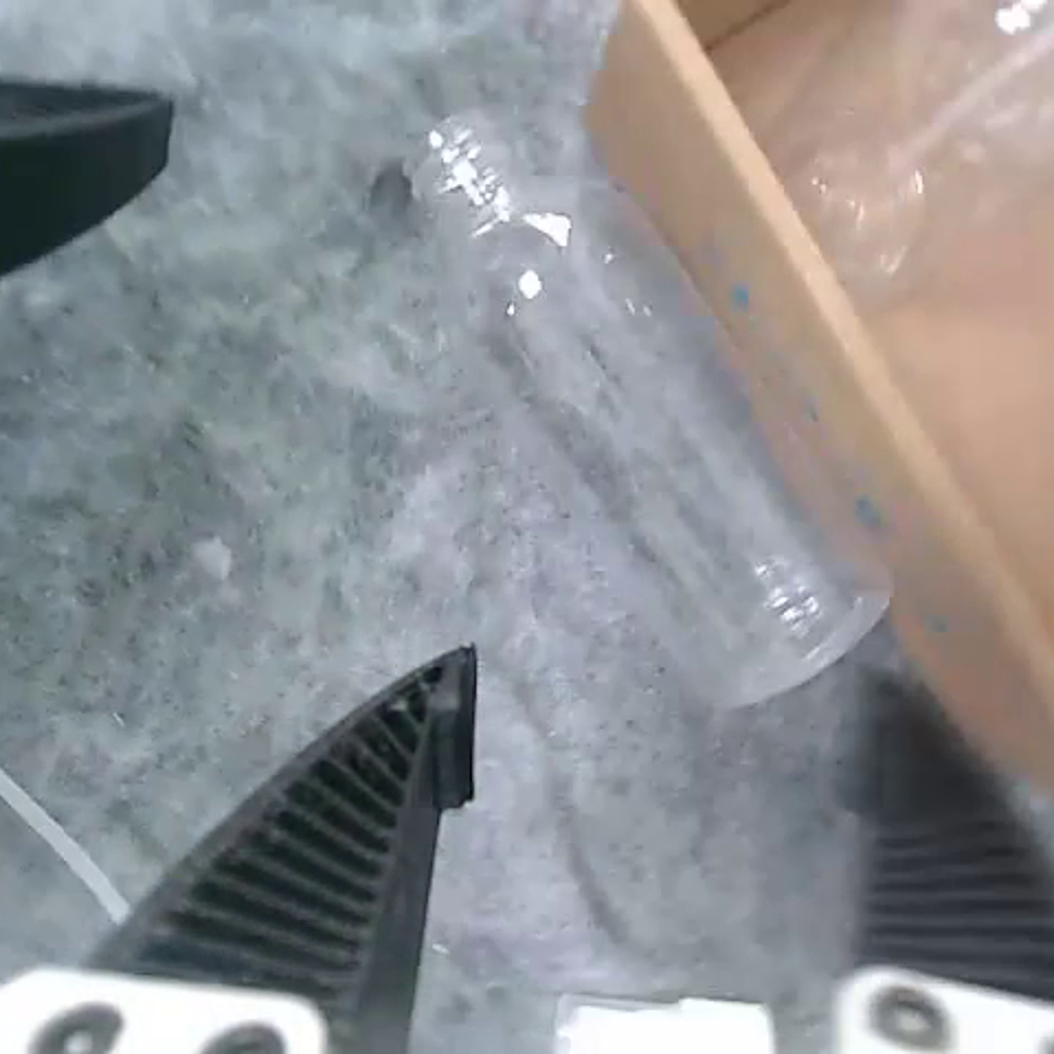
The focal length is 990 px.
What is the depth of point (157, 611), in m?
0.198
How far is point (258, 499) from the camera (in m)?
0.200
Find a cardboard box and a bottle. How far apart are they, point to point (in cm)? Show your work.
Cardboard box: at (1044, 433), depth ≈ 21.4 cm
Bottle: at (604, 339), depth ≈ 19.7 cm
Gap across the image ≈ 9.6 cm
Depth gap = 21.4 − 19.7 = 1.7 cm
Straight-line distance = √(gap across the image² + depth gap²) = √(9.6² + 1.7²) = 9.7 cm
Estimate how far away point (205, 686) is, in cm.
19.8
